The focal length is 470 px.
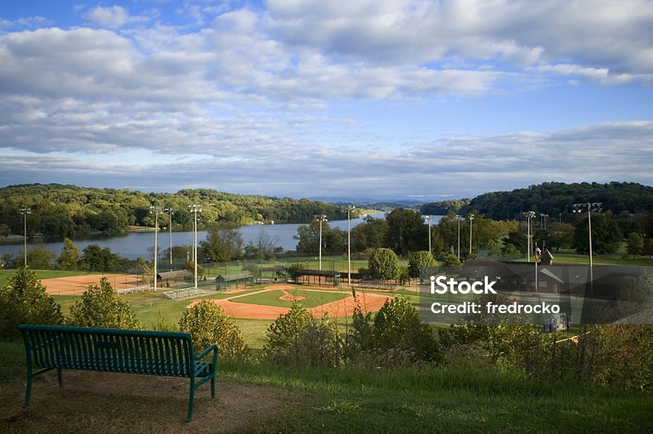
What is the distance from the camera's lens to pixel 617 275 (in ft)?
50.1

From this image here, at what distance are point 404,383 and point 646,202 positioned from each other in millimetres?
31277

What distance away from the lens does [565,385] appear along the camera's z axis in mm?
4799

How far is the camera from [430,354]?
10.0 meters

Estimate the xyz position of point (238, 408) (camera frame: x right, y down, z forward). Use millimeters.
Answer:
(-729, 1591, 3983)

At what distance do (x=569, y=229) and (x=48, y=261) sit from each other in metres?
50.2

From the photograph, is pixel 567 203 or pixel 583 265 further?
pixel 567 203

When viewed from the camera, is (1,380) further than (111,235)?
No

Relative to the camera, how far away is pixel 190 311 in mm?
11727

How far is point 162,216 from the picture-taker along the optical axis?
5839 centimetres

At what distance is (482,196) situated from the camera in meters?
65.0

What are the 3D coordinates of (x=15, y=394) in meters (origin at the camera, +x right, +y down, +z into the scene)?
(-2.86, 1.64, 4.50)

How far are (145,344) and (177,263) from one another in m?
44.5

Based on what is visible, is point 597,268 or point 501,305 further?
point 597,268

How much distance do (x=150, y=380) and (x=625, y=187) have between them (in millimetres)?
39353

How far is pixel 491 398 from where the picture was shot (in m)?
4.30

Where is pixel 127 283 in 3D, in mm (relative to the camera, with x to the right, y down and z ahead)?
(-16562, 5521, 40308)

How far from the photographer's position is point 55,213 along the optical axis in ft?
218

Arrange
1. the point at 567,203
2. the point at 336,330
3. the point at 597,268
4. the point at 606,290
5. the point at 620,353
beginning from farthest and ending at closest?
the point at 567,203 → the point at 597,268 → the point at 606,290 → the point at 336,330 → the point at 620,353

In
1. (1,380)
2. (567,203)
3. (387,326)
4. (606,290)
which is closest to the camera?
(1,380)

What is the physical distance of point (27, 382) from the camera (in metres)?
4.12

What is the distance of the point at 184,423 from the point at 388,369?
9.62 feet

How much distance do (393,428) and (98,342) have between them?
2.65 metres
